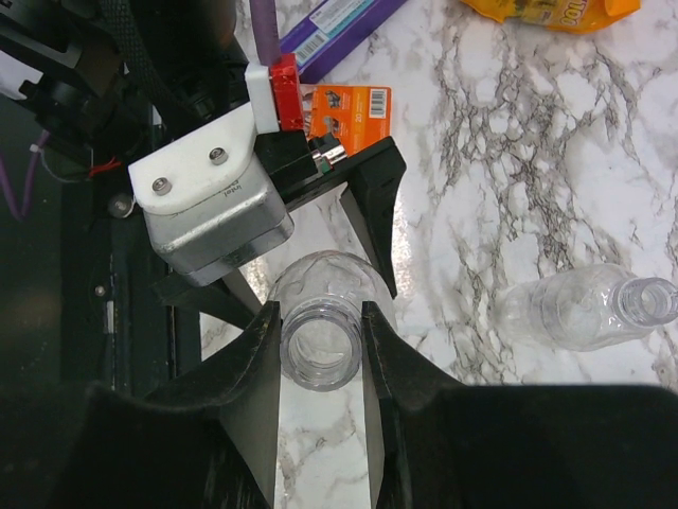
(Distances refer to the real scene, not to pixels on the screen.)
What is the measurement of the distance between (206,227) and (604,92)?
1.715 feet

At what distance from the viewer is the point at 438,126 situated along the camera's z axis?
481 mm

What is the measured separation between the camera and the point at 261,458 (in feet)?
0.29

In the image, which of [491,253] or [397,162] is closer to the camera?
[397,162]

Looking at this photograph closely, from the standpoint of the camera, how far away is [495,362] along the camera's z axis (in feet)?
1.43

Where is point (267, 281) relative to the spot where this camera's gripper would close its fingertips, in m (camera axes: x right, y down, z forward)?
(-0.077, 0.008, 0.315)

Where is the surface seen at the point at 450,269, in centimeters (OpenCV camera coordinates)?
(11.9, 1.4, 45.4)

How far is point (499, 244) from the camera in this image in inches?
17.89

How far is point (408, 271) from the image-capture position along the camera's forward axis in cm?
45.6

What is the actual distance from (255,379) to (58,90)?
1.267 feet

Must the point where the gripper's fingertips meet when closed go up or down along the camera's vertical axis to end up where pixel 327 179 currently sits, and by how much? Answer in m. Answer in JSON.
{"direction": "up", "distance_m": 0.054}

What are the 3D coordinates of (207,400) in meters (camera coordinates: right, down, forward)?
(-0.022, 0.024, 0.069)

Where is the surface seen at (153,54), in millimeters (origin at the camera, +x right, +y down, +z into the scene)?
(-75, -81, 165)

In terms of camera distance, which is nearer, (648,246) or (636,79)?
(648,246)

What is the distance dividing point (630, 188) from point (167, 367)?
550mm

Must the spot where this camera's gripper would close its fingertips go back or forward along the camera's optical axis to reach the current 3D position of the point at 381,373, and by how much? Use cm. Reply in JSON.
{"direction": "back", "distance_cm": 6.5}

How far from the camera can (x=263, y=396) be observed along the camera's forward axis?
94 mm

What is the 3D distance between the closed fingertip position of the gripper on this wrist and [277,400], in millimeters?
46

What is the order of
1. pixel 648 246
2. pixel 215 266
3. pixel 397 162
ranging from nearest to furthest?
pixel 215 266
pixel 397 162
pixel 648 246

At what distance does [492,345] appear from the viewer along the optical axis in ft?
1.44

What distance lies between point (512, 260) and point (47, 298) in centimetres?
52.8

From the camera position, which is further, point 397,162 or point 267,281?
point 267,281

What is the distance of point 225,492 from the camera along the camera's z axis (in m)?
0.07

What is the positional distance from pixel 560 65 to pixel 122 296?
0.57 m

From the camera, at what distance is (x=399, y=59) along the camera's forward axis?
1.632 ft

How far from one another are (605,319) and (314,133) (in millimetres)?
333

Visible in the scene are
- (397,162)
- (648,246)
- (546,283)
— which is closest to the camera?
(397,162)
